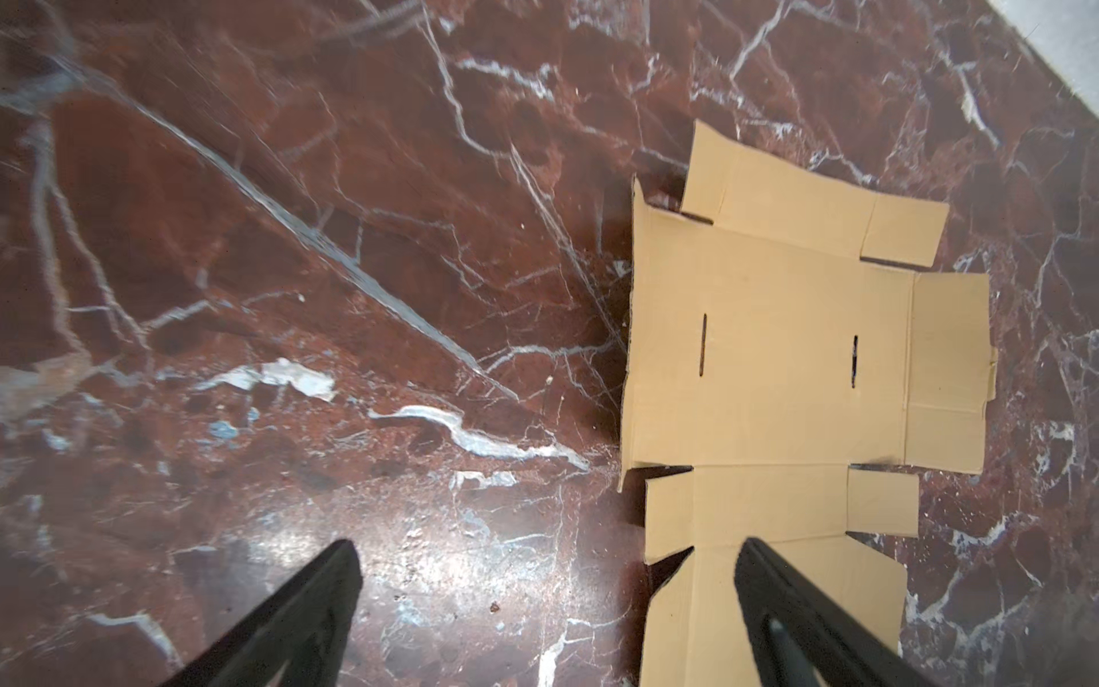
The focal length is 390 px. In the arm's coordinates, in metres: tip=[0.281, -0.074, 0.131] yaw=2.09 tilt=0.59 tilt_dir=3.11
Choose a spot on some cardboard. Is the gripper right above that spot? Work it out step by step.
Cardboard: pixel (810, 359)
Going straight down, the gripper lands at: (469, 448)
Gap right in the picture ~ 0.256 m
Gap up in the picture ~ 0.043 m
Picture right, in the arm's axes = (cos(yaw), sin(yaw)) = (cos(2.09), sin(2.09)) = (-0.496, 0.868)
Picture up, in the arm's axes = (-sin(yaw), cos(yaw)) = (-0.868, -0.496)
Move = gap right * picture right + gap up * picture up = 0.256 * (-0.496, 0.868) + 0.043 * (-0.868, -0.496) = (-0.164, 0.201) m
New position = tip + move = (0.281, -0.074) + (-0.164, 0.201) = (0.117, 0.127) m
Length of the move = sqrt((-0.164)**2 + 0.201**2) = 0.259 m
Lined up (within 0.02 m)? 0.259 >= 0.02, so no
